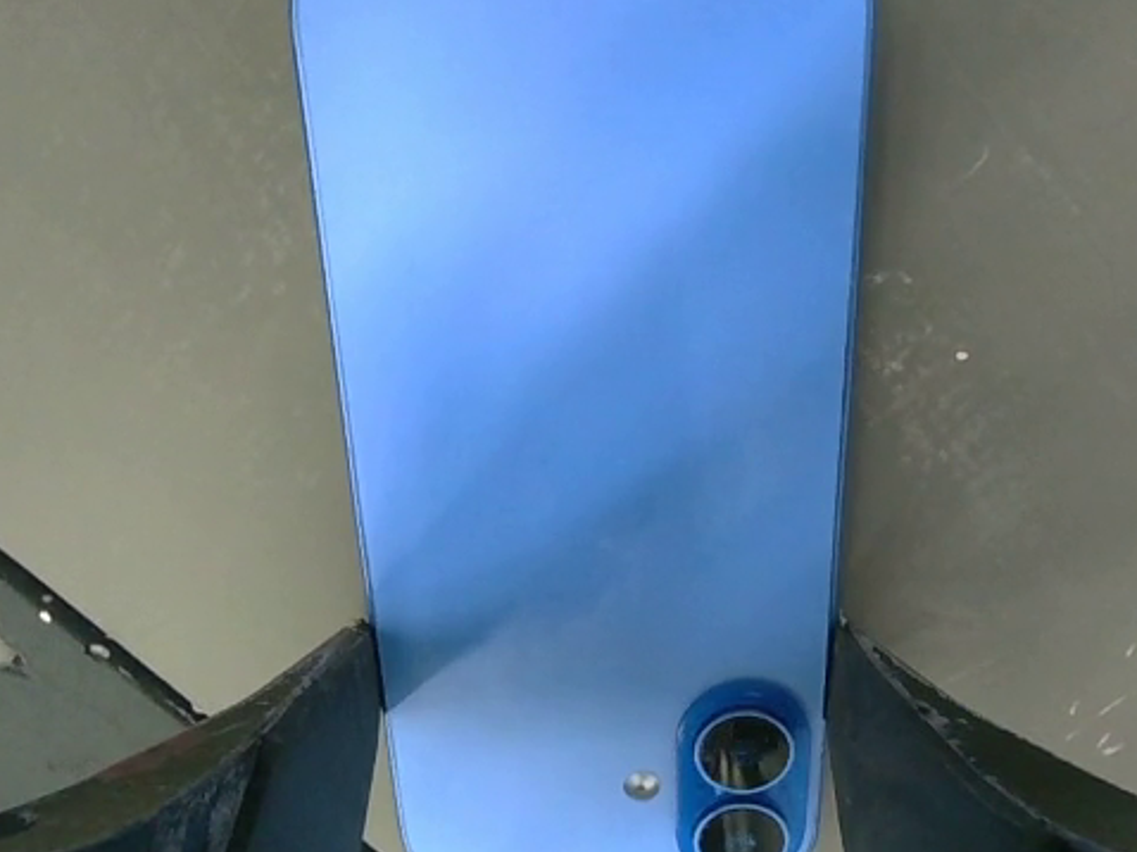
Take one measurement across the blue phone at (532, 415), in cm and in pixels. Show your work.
Physical size ≈ 6.9 cm
Endpoints: (346, 415), (845, 415)
Apparent size = 845 − 346 = 499 px
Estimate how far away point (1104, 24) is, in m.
0.12
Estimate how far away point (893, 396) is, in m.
0.14
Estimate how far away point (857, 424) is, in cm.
13.7
